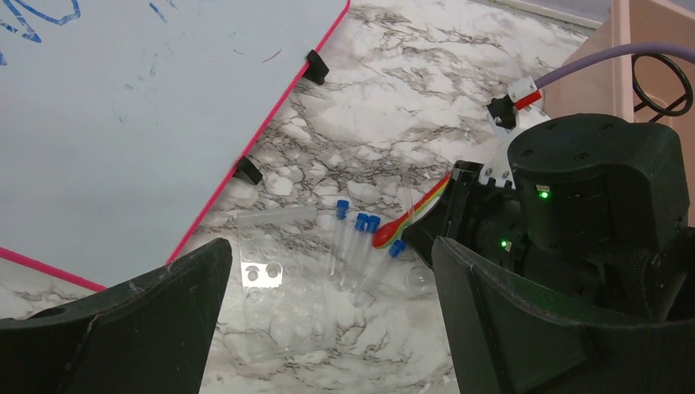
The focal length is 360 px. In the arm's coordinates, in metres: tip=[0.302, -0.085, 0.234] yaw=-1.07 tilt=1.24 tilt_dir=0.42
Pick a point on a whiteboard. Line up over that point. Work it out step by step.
Whiteboard: at (146, 82)
Spot straight below the gripper: (290, 296)
Offset right in the image: about -0.130 m
Offset up in the image: about 0.151 m
Image right, in the arm's axes = (cos(yaw), sin(yaw)) = (cos(-1.07), sin(-1.07)) = (0.480, -0.877)
Image up, in the arm's axes = (-sin(yaw), cos(yaw)) = (0.877, 0.480)
Move = offset right * image right + offset up * image up = -0.130 * (0.480, -0.877) + 0.151 * (0.877, 0.480) = (0.070, 0.186) m
Target = tip + move = (0.302, -0.085) + (0.070, 0.186) = (0.372, 0.101) m
Length of the move = sqrt(0.070^2 + 0.186^2) = 0.199 m
Lined up before moving (within 0.02 m)? 0.199 >= 0.02, so no
